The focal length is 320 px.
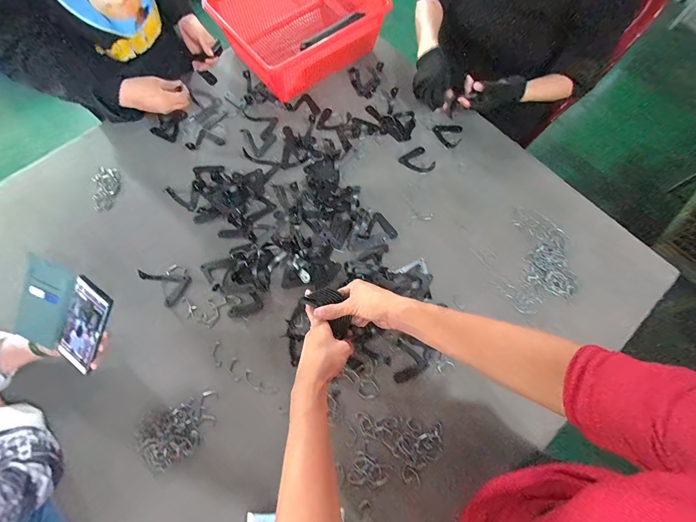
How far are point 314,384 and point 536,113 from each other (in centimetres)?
89.7

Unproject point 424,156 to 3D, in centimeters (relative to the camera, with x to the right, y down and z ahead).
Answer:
(19.4, -26.4, 80.5)

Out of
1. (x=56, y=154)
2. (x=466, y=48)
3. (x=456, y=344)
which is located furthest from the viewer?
(x=466, y=48)

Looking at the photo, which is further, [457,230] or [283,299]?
[457,230]

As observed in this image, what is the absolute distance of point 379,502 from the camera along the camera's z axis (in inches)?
22.09

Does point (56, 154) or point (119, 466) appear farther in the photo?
point (56, 154)

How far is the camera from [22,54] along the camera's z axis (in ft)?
1.868

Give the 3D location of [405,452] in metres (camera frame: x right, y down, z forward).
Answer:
(0.106, 0.354, 0.587)

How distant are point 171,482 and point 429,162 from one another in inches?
34.51

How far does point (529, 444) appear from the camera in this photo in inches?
23.38

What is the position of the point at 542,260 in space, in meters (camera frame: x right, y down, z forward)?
(0.447, 0.000, 0.730)

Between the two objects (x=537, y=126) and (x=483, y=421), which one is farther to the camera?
(x=537, y=126)

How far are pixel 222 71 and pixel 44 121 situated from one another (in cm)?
159.0

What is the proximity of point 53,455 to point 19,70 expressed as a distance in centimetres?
68.7

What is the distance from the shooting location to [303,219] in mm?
727

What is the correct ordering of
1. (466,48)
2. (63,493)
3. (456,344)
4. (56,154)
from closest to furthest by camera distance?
(456,344) → (63,493) → (56,154) → (466,48)

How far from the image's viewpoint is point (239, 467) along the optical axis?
1.907 ft

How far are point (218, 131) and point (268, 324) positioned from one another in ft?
1.678

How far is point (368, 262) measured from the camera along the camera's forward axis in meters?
0.698

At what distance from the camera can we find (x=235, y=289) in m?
0.679

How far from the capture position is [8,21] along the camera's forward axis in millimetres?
552

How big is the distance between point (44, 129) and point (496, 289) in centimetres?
239.5

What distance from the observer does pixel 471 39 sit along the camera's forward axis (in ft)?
2.932
